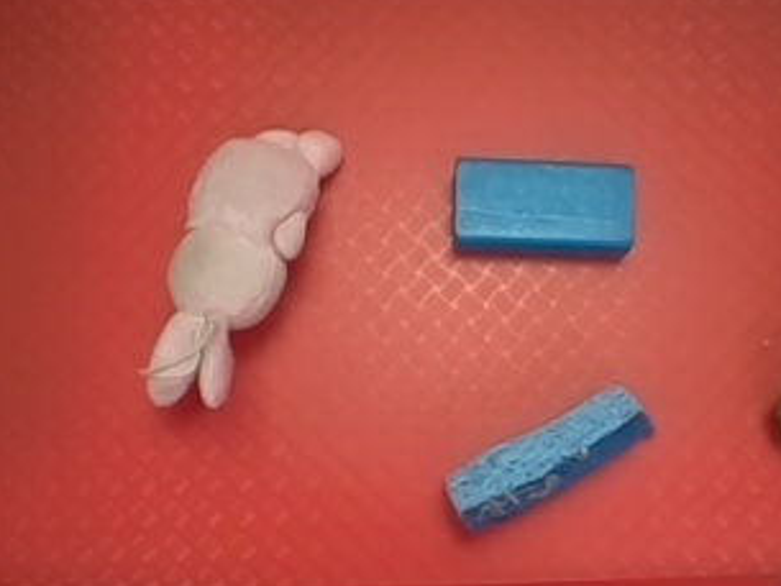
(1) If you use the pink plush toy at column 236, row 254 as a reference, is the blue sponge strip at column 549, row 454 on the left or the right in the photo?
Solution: right
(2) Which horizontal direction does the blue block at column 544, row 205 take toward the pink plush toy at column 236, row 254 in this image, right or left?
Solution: left
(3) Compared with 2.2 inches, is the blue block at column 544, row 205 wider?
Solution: no
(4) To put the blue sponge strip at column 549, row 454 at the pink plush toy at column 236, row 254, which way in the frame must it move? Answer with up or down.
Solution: up
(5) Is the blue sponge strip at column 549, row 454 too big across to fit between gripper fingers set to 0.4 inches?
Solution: yes
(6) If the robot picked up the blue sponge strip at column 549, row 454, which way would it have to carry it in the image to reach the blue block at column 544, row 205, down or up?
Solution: up
